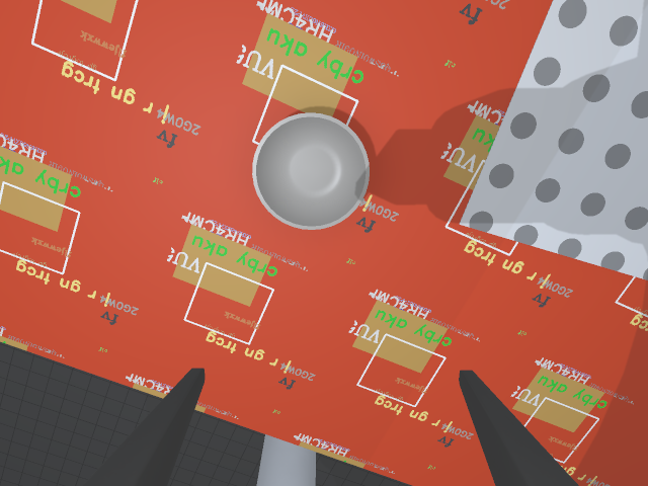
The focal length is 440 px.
Looking at the bowl near (311, 171) and the point at (267, 407), the camera sits closer to the bowl near (311, 171).
Comparing how far the point at (116, 73) and the point at (635, 307) are from the camera, the farther is the point at (635, 307).
The vector from the bowl near (311, 171) to the point at (635, 307) has a length of 0.33 m.
